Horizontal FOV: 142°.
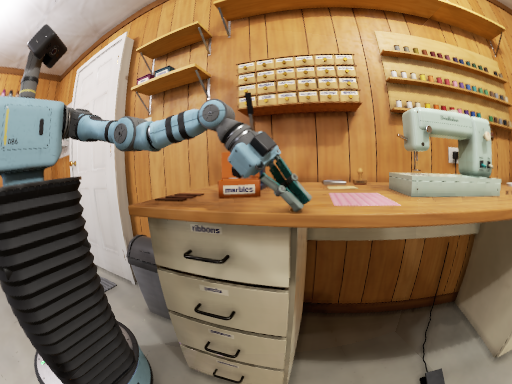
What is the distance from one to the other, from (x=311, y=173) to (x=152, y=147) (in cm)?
75.1

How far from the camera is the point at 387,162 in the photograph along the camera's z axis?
85.8 cm

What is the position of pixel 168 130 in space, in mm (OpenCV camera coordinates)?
(-184, -129, 394)

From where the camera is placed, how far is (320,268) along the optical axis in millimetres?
1025

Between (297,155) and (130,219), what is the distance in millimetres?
1302

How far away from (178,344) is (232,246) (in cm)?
81.4

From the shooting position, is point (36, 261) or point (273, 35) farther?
point (273, 35)

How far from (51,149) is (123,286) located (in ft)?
4.428

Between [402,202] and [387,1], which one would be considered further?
[387,1]

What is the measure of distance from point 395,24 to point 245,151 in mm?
1246

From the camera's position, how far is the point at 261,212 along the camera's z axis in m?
0.400

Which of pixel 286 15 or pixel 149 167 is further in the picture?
pixel 149 167

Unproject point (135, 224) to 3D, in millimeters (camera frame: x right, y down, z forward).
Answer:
(-920, 248, 1378)

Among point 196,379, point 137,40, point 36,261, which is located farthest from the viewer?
point 137,40

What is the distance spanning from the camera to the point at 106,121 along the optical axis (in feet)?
1.412

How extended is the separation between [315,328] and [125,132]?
1204 millimetres

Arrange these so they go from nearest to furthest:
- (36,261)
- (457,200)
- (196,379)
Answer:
1. (36,261)
2. (457,200)
3. (196,379)

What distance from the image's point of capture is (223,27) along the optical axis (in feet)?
3.225

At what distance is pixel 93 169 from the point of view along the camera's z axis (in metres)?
1.345

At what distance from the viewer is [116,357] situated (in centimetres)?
38.0

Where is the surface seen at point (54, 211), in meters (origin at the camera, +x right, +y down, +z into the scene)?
(-0.458, 0.044, 0.308)

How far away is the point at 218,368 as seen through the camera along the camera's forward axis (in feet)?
1.910

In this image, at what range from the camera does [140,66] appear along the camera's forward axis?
1.193m
